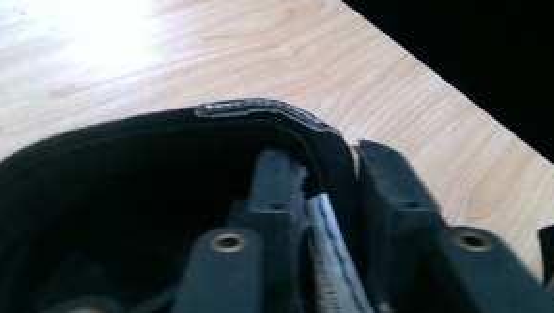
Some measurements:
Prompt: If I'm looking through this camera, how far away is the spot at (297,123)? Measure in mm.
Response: approximately 100 mm

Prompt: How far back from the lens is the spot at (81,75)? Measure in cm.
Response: approximately 26.1 cm

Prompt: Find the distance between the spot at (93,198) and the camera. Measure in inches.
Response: approximately 4.9 in

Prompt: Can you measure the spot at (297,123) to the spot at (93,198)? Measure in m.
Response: approximately 0.067 m

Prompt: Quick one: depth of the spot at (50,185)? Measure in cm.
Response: approximately 11.2 cm

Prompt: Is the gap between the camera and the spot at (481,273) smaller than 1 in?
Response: no

